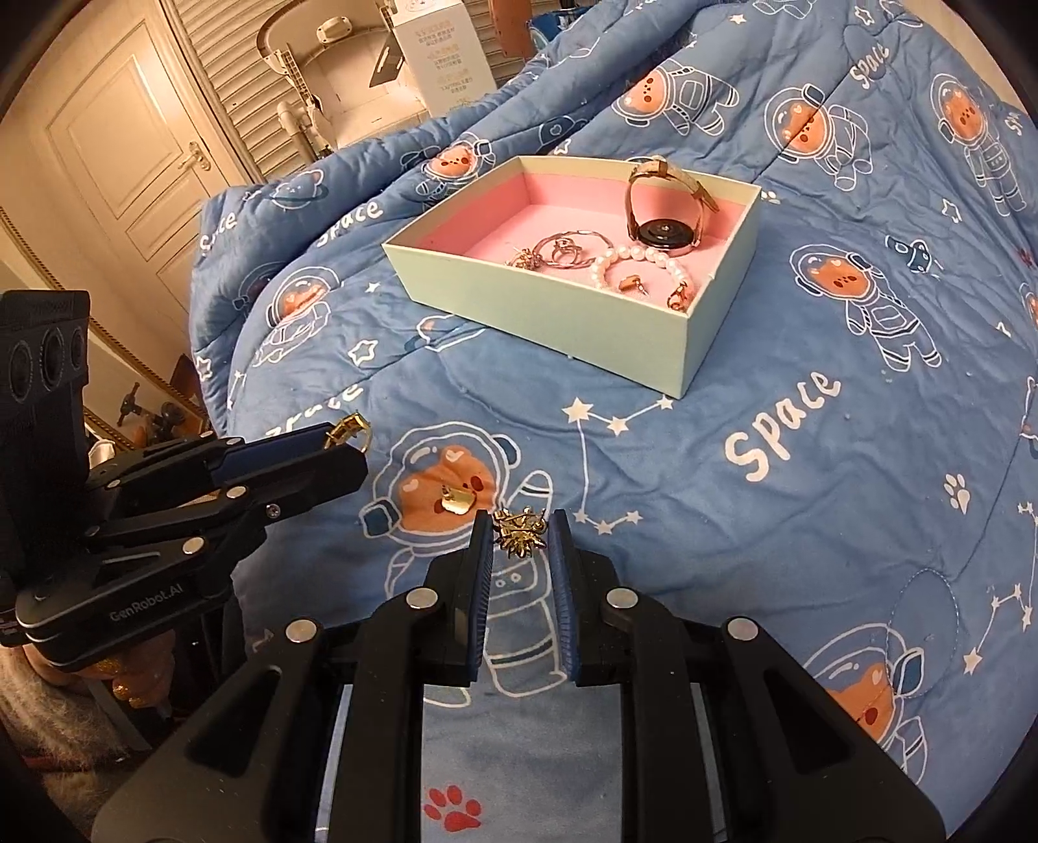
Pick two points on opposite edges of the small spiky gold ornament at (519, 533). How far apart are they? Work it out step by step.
Real size ≈ 1.5 cm
Edge pixels: (518, 512), (522, 558)
Size in the image = √((522 - 518)² + (558 - 512)²) = 46 px
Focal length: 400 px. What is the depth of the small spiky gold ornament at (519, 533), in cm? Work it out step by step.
Depth = focal length × real size / size in the image = 400 × 1.5 / 46 = 13.0 cm
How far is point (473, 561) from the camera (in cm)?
9.4
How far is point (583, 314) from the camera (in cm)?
16.8
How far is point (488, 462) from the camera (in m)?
0.173
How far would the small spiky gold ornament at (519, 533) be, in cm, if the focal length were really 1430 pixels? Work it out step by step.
Depth = focal length × real size / size in the image = 1430 × 1.5 / 46 = 46.6 cm
